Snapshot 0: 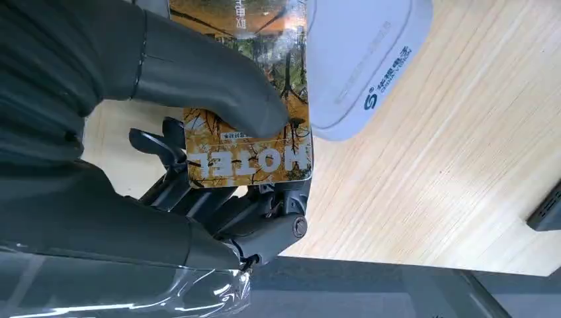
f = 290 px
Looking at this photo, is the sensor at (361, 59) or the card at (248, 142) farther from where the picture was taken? The sensor.
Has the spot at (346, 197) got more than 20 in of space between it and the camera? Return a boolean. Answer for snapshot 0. False
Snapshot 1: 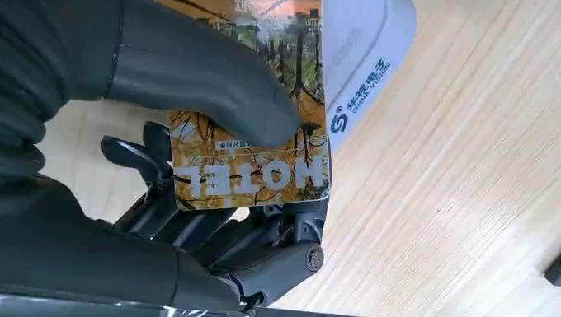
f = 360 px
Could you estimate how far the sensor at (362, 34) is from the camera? Approximately 6.0 in.
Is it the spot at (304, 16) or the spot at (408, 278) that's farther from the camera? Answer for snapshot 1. The spot at (408, 278).
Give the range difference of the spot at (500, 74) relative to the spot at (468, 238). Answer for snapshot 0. Approximately -4.9 in.
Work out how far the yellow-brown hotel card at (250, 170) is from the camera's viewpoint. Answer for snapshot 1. Approximately 4.8 in.
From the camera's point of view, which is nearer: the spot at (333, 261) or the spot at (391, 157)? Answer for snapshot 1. The spot at (391, 157).
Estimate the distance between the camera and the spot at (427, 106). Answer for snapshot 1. Approximately 7.8 in.
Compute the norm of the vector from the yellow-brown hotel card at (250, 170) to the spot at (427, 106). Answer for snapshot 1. Approximately 4.9 in.
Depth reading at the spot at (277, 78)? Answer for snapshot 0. Approximately 4.5 in.
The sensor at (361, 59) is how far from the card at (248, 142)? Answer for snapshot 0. Approximately 3.3 in.
